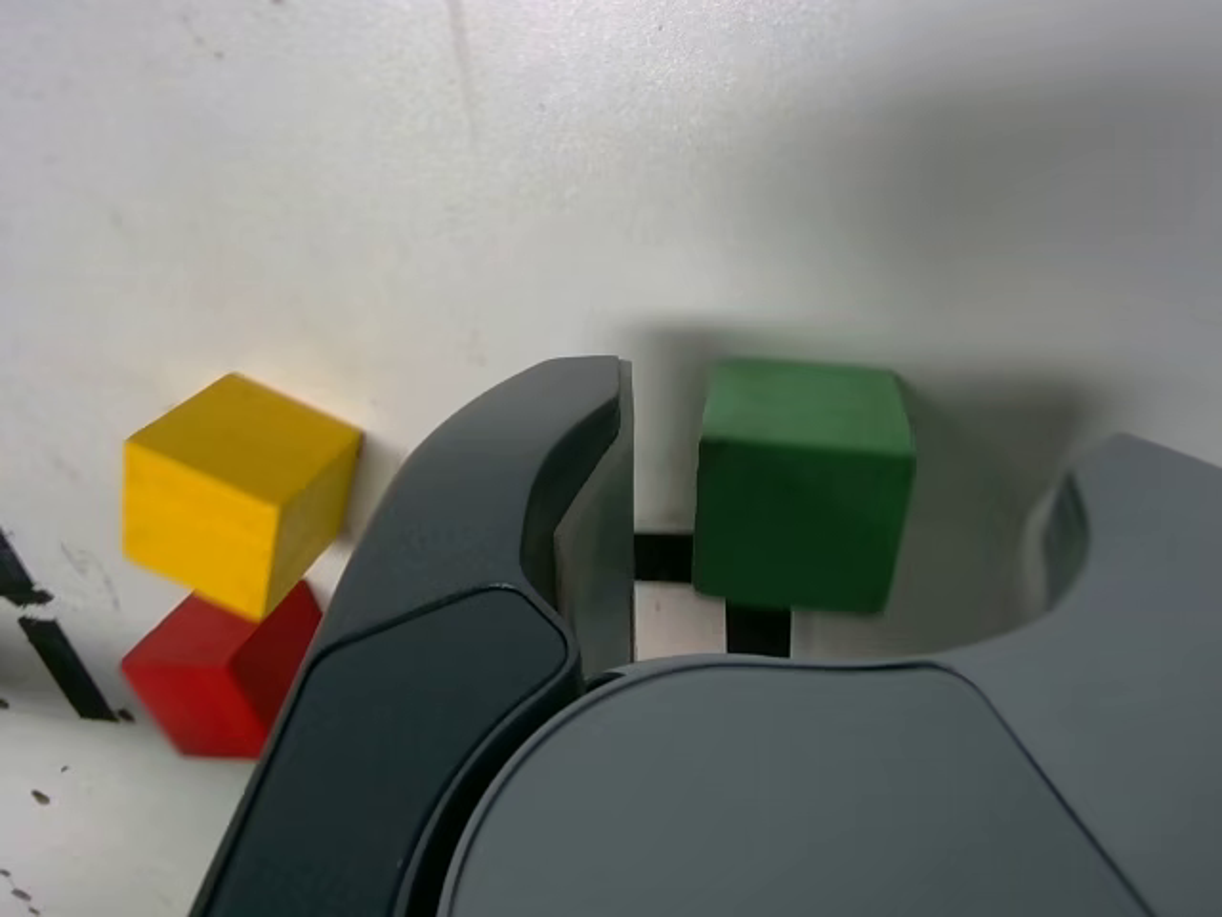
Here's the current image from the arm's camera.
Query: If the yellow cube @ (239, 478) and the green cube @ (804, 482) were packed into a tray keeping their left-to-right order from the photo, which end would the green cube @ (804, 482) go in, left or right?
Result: right
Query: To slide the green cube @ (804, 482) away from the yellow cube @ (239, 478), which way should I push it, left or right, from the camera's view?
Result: right
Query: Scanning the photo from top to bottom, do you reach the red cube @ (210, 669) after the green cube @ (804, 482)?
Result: yes
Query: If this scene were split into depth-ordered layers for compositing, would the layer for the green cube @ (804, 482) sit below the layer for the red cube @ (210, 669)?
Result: no
